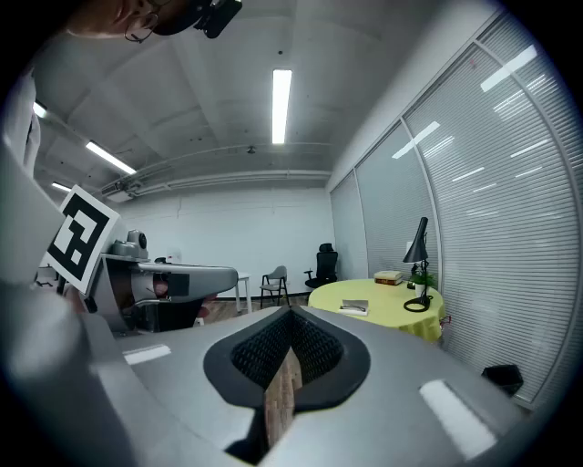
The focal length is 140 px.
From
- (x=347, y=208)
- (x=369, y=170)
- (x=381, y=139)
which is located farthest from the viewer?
(x=347, y=208)

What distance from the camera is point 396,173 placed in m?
1.255

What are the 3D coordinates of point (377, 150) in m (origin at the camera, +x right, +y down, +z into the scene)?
(1.129, -1.107, 1.481)

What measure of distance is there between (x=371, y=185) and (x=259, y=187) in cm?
245.2

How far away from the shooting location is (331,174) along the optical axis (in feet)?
9.670

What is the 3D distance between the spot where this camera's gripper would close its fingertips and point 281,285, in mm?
2610

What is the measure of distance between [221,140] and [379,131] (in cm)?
320.4

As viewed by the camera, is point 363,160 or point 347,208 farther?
point 347,208

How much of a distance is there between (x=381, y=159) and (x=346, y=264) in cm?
185.7

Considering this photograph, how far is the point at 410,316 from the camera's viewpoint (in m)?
0.509

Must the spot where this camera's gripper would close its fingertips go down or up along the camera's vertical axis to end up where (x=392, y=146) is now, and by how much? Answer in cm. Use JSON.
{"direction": "up", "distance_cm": 107.5}

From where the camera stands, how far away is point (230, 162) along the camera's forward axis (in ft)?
9.787

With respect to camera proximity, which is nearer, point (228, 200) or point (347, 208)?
point (347, 208)

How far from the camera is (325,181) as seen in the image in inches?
130.24

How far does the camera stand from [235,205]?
3.081m

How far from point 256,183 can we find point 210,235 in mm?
1646

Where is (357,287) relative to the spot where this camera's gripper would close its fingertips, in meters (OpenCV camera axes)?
(0.604, 0.436, 1.033)

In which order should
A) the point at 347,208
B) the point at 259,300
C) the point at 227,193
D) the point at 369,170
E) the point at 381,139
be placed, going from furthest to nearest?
the point at 227,193 → the point at 259,300 → the point at 347,208 → the point at 369,170 → the point at 381,139

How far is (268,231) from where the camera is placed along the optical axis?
307.1cm

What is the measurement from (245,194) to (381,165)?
280.2 centimetres

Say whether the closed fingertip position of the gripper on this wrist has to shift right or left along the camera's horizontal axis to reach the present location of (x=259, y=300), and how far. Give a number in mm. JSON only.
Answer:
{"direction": "left", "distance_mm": 710}

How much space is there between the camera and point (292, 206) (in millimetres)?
3202

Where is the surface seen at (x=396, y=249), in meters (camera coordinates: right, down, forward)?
(1.186, 0.175, 1.337)

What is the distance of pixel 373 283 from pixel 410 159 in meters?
1.318

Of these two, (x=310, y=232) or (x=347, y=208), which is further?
(x=310, y=232)

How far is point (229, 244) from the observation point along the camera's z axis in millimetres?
2945

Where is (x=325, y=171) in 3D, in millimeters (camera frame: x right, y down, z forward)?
(766, -1430, 2922)
